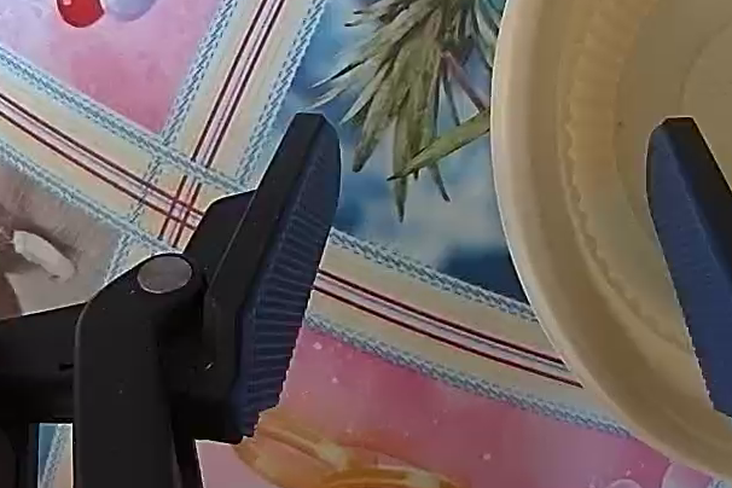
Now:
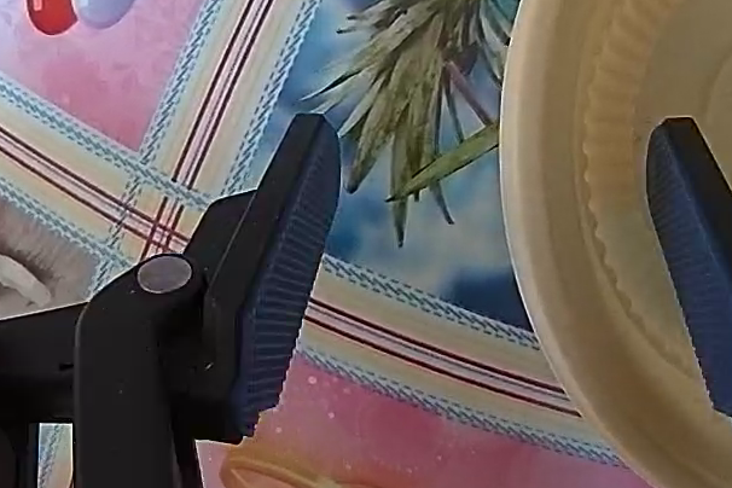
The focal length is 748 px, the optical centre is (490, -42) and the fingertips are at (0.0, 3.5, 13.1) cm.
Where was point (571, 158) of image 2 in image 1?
[556, 139]
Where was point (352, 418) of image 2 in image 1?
[354, 382]
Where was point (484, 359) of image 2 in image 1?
[481, 328]
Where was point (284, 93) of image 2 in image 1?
[296, 80]
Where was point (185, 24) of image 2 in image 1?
[206, 17]
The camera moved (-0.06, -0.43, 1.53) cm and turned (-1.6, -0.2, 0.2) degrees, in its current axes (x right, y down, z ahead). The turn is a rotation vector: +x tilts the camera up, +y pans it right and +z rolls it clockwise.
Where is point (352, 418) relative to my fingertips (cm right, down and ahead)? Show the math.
Same point in image 1: (354, 382)
Lens distortion: too large to triangulate
Estimated depth ≈ 12.4 cm
Right of the camera ≈ -2.7 cm
Down from the camera ≈ 9.0 cm
Offset = (right, down, depth) - fingertips = (-2.7, 9.0, 12.4) - (0.0, 3.5, 13.1) = (-2.7, 5.5, -0.7) cm
Would the fingertips close on that exact spot? no
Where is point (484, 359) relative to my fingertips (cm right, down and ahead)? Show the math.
Same point in image 1: (481, 328)
Lens distortion: too large to triangulate
Estimated depth ≈ 13.0 cm
Right of the camera ≈ -0.1 cm
Down from the camera ≈ 7.8 cm
Offset = (right, down, depth) - fingertips = (-0.1, 7.8, 13.0) - (0.0, 3.5, 13.1) = (-0.1, 4.3, -0.1) cm
Would the fingertips close on that exact spot? no
